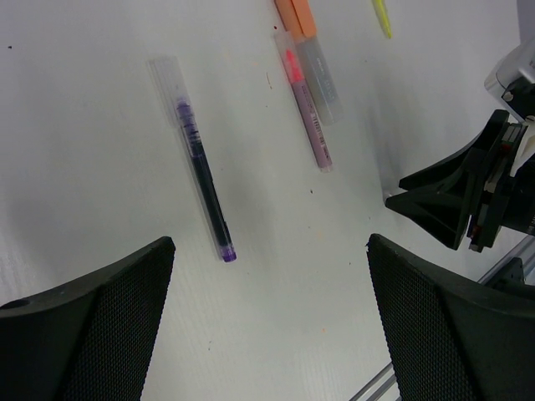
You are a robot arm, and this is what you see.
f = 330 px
left or right to line up w/ the orange-ended stubby cap? right
In this image, how far are the gripper's fingertips from the yellow pen? Give it in cm. Number only. 30.6
How far should I advance the hand so its fingertips are level with the orange-ended stubby cap? Give it in cm. Number only. 19.7
